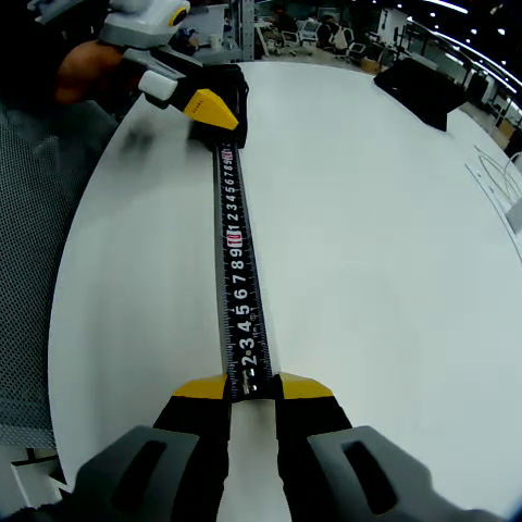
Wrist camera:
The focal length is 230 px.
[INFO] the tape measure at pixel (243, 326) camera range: 12.5 cm
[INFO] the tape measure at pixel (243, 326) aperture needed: 2.4 cm
